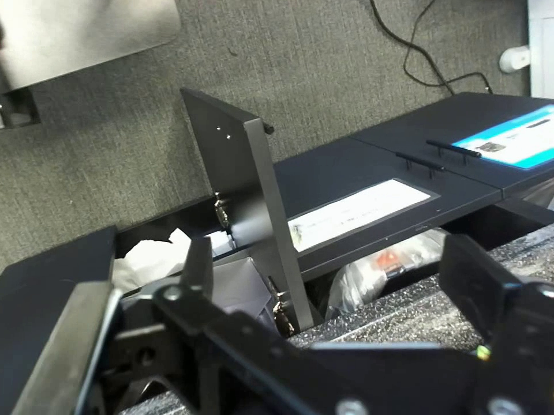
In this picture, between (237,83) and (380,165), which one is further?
(237,83)

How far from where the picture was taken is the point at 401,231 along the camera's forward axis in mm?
690

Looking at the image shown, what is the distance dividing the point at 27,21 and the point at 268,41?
0.981m

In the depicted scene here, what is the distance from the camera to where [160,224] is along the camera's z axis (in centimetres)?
129.2

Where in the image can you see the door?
(230, 162)

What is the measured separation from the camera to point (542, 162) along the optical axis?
0.736m

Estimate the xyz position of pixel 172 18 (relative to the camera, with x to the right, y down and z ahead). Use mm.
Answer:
(-102, -185, 411)

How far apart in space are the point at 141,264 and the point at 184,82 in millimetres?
553

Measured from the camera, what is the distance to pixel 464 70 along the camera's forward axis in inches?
57.27

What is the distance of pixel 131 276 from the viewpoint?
1.053 meters

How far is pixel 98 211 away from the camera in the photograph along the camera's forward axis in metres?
1.301

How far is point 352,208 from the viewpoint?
81.7 cm

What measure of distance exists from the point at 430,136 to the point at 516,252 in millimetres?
562

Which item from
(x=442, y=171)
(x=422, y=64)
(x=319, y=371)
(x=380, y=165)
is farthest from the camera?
(x=422, y=64)

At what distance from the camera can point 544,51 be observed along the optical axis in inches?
51.48

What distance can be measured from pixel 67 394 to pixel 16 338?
901mm

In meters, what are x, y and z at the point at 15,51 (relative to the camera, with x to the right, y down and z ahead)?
(-0.244, -0.146, 0.383)

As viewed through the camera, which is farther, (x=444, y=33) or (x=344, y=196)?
(x=444, y=33)
